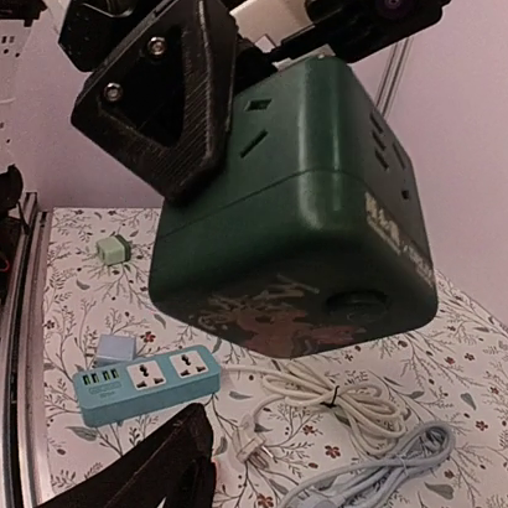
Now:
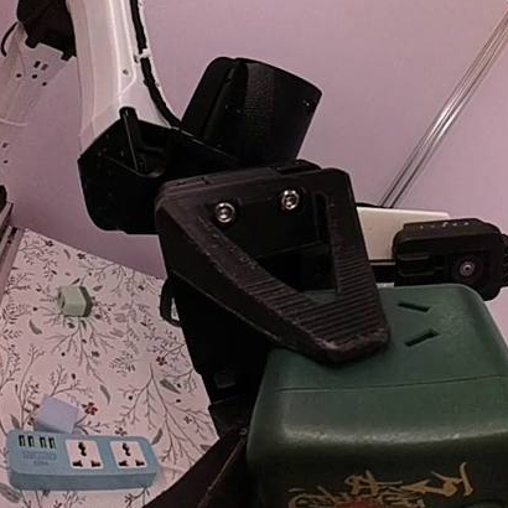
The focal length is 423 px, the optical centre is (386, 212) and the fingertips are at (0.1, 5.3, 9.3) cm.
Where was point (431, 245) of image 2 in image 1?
out of view
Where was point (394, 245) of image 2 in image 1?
[307, 10]
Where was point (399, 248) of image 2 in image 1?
[310, 12]
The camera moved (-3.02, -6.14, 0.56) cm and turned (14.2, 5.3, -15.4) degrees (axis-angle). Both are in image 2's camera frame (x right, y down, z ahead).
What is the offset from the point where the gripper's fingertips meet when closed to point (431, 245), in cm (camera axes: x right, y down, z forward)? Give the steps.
Match in image 1: out of view, so can't triangulate
Depth ≈ 17.6 cm
Right of the camera = (x - centre x) * depth / focal length = (431 - 386) * 17.6 / 423 = 1.9 cm
Down from the camera = (y - centre y) * depth / focal length = (245 - 212) * 17.6 / 423 = 1.4 cm
Offset = (right, down, depth) - fingertips = (1.9, 1.4, 17.6) - (0.1, 5.3, 9.3) = (1.8, -3.9, 8.3) cm
If I closed now, would that point be between the fingertips? no
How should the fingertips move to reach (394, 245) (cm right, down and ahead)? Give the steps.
Match in image 1: (307, 10)
Lens distortion: too large to triangulate
Depth ≈ 17.8 cm
Right of the camera = (x - centre x) * depth / focal length = (394 - 386) * 17.8 / 423 = 0.3 cm
Down from the camera = (y - centre y) * depth / focal length = (245 - 212) * 17.8 / 423 = 1.4 cm
Offset = (right, down, depth) - fingertips = (0.3, 1.4, 17.8) - (0.1, 5.3, 9.3) = (0.2, -3.9, 8.5) cm
If I closed now, would that point be between the fingertips? no
